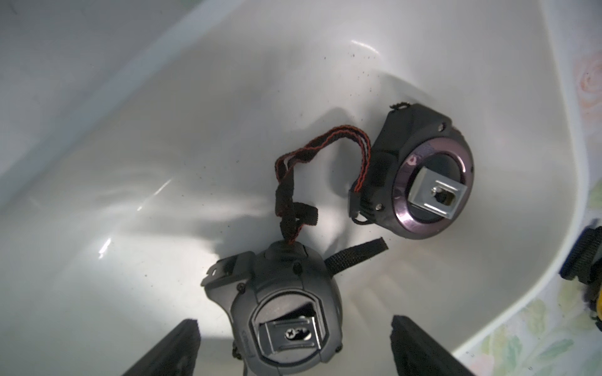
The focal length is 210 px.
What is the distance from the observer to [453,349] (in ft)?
0.35

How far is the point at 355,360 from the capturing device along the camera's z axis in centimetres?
13.0

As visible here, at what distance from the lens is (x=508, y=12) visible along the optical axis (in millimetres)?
76

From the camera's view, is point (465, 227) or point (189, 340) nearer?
point (189, 340)

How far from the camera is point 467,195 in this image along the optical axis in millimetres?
122

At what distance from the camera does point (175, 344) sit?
0.238 feet

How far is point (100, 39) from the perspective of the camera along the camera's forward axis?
4.09 inches

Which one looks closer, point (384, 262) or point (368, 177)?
point (368, 177)

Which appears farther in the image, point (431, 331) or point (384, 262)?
point (384, 262)

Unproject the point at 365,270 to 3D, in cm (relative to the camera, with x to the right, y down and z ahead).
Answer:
(5.3, 4.9, 15.8)

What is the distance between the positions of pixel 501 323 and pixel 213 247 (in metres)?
0.16

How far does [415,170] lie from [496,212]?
56mm

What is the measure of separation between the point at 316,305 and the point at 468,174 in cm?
10.7

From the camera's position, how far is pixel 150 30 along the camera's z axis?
0.11 meters

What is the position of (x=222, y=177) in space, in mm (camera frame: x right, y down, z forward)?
(-43, -13, 126)

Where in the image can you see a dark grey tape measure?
(286, 308)

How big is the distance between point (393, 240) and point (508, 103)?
0.10 meters

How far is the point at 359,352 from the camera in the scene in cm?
13.2
